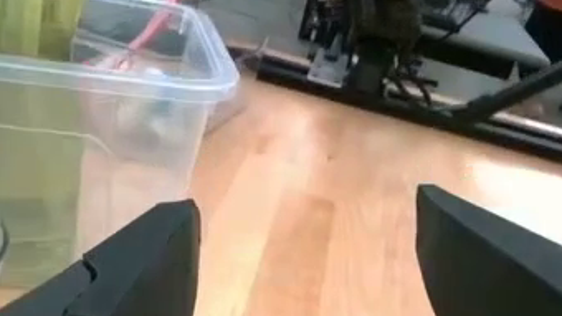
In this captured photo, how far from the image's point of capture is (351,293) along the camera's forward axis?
0.39 metres

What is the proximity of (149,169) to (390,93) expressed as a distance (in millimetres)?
547

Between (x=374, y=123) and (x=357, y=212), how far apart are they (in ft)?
0.80

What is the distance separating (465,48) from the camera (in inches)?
43.06

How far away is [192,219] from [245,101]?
586mm

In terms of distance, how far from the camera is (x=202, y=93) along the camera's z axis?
10.36 inches

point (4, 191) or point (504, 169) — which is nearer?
point (4, 191)

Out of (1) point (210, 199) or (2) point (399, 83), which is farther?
(2) point (399, 83)

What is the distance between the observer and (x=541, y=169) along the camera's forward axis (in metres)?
0.71

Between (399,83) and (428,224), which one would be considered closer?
(428,224)

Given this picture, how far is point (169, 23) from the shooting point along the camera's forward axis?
1.359 feet

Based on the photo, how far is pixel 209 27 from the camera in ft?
1.22

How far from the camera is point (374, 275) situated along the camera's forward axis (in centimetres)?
41.6

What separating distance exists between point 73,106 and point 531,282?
22.9 centimetres

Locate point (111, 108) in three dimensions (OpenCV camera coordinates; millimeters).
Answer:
(-84, -25, 259)

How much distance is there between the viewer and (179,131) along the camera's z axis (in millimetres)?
280

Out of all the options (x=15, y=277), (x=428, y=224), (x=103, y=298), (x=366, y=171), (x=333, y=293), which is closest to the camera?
(x=103, y=298)

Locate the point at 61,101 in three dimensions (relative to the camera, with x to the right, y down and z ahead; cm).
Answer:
(-10.5, -2.7, 25.0)

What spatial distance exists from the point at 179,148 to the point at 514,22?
1420mm

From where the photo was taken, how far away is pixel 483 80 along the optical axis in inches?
42.22

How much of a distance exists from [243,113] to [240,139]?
2.84 inches

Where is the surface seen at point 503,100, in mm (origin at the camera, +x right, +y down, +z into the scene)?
(297, -79, 728)

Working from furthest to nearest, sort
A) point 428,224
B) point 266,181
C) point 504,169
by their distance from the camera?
point 504,169 → point 266,181 → point 428,224
